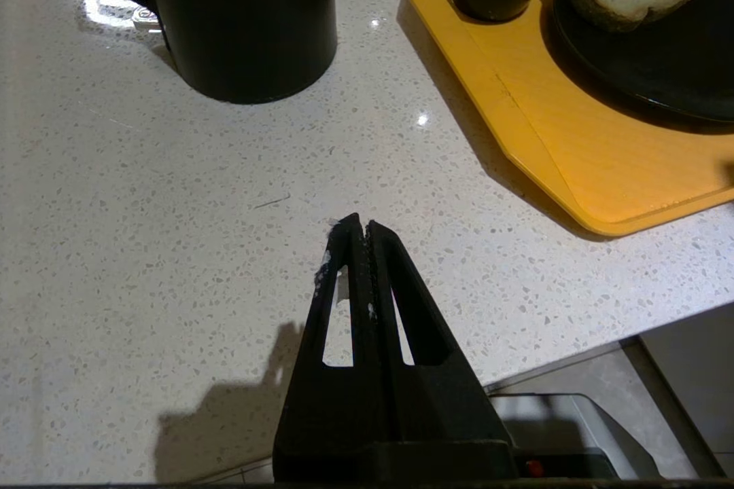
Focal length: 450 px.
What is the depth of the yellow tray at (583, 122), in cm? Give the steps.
True size ≈ 22.9 cm
Edge pixels: (425, 24), (715, 204)
Size in the image = √((715 − 425)² + (204 − 24)²) = 341 px
Distance from the camera = focal length × true size / size in the image = 450 × 22.9 / 341 = 30.2 cm
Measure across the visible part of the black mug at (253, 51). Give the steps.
True size ≈ 12.2 cm
Edge pixels: (170, 51), (334, 51)
Size in the image = 334 − 170 = 164 px
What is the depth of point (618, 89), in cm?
33.7
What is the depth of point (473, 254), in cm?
28.2
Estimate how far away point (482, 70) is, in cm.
31.3
